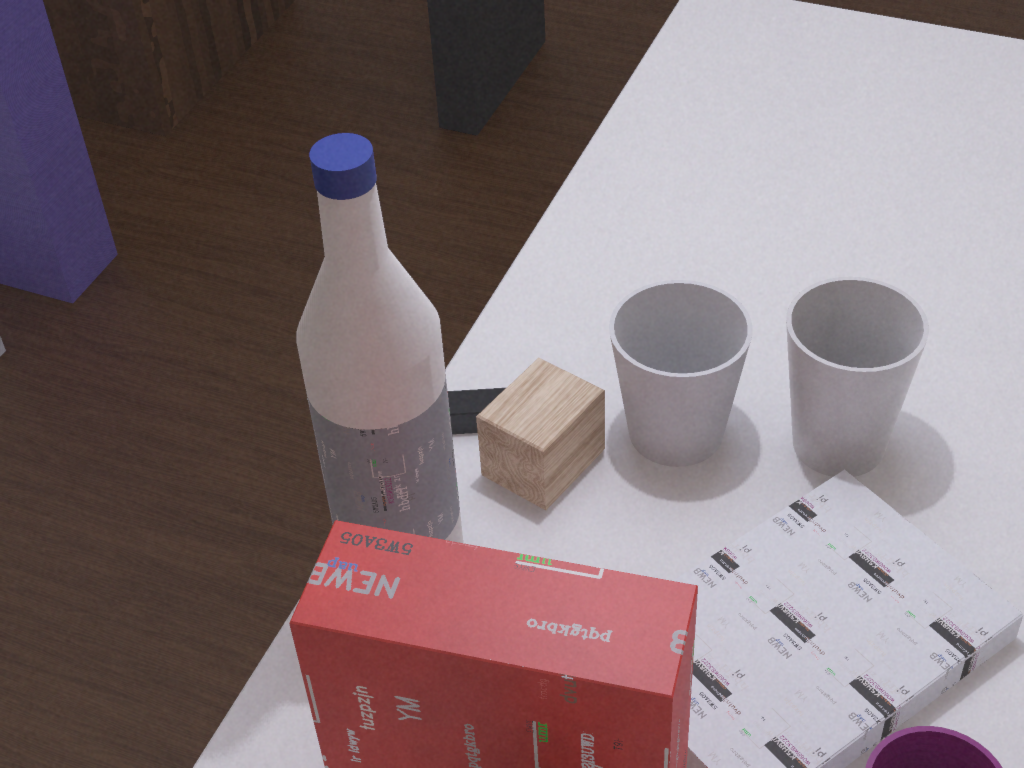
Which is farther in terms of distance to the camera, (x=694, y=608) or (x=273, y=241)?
(x=273, y=241)

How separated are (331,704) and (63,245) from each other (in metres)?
1.753

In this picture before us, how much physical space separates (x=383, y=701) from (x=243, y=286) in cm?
176.2

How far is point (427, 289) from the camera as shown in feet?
7.741

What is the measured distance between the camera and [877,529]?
2.969 ft

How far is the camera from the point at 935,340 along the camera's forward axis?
3.440 feet

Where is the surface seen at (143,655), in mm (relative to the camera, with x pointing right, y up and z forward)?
(-456, -336, 1897)

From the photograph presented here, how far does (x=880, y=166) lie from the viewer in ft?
3.899

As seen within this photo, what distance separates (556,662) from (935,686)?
0.294 meters

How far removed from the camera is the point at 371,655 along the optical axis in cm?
66.1

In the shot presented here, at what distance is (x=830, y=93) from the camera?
4.135 feet

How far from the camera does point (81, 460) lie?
7.010 ft

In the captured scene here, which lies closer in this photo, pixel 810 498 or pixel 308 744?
pixel 308 744

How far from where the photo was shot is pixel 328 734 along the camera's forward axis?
0.718 meters

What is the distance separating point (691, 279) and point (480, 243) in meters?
1.348

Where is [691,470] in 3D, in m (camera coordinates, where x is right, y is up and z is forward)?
(0.114, -0.055, 0.975)

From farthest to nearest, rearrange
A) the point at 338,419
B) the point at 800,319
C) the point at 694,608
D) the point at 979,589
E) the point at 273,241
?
the point at 273,241 → the point at 800,319 → the point at 979,589 → the point at 338,419 → the point at 694,608
